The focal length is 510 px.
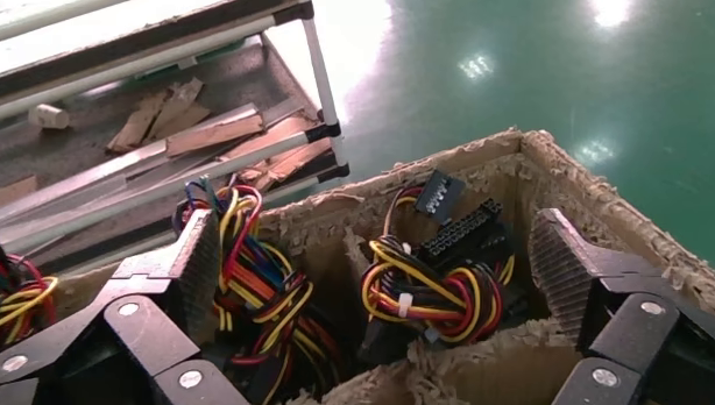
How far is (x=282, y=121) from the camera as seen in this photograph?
1312 mm

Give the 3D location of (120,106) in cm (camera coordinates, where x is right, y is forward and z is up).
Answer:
(-71.9, 150.7, 29.2)

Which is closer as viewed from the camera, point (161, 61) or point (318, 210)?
point (318, 210)

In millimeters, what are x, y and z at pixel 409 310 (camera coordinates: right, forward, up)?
(19, 186, -39)

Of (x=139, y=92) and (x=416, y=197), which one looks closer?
(x=416, y=197)

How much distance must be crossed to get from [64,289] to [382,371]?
0.15 metres

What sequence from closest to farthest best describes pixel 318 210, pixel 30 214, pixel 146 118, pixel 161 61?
pixel 318 210 → pixel 161 61 → pixel 30 214 → pixel 146 118

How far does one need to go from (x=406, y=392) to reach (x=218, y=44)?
83.9cm

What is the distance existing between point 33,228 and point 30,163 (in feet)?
1.12

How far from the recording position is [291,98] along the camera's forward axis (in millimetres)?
1395

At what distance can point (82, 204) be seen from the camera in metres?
1.18

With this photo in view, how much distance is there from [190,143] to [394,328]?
3.868ft

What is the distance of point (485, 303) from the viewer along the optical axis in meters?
0.20

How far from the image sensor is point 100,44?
0.83m

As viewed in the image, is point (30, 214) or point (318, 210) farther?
point (30, 214)

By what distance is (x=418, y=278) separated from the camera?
7.58 inches

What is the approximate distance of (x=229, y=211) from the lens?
209mm

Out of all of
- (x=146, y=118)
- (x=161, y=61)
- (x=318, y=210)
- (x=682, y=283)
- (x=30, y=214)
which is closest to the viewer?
(x=682, y=283)

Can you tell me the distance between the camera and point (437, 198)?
246mm

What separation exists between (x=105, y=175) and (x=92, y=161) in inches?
4.14

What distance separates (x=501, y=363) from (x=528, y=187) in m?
0.10

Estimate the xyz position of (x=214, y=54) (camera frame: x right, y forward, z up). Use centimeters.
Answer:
(-48.1, 168.4, 49.9)

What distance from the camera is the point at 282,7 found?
3.014 ft
